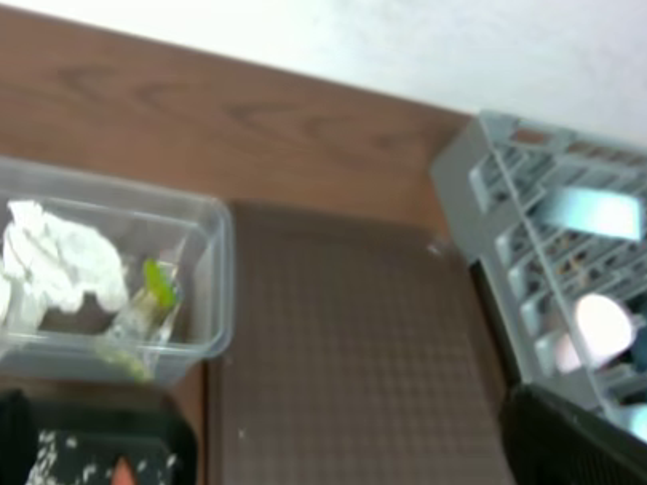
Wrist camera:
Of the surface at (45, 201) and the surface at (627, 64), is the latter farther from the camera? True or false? true
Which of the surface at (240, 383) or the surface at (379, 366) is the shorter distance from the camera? the surface at (240, 383)
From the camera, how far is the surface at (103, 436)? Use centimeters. 36.6 centimetres
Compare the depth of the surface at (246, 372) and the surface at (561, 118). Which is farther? the surface at (561, 118)
